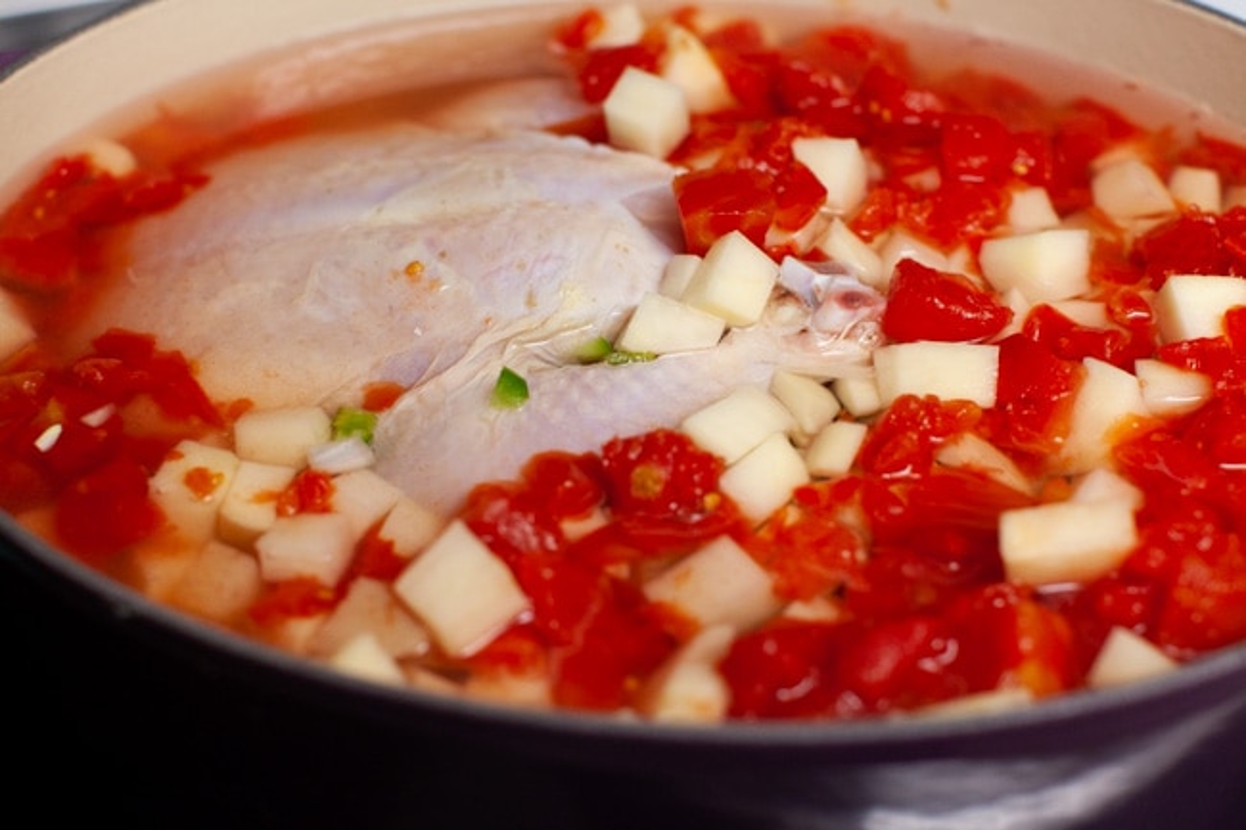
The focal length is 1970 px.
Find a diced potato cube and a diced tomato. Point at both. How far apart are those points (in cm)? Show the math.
Diced potato cube: pixel (1066, 541), depth ≈ 28.3 cm
Diced tomato: pixel (666, 489), depth ≈ 29.6 cm
Offset across the image ≈ 5.8 cm
Depth offset = 29.6 − 28.3 = 1.3 cm
Straight-line distance = √(offset across the image² + depth offset²) = √(5.8² + 1.3²) = 5.9 cm
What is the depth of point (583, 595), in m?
0.28
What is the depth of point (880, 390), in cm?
31.5
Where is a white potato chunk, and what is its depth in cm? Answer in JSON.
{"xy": [461, 591], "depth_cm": 27.9}
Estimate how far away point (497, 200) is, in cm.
33.8
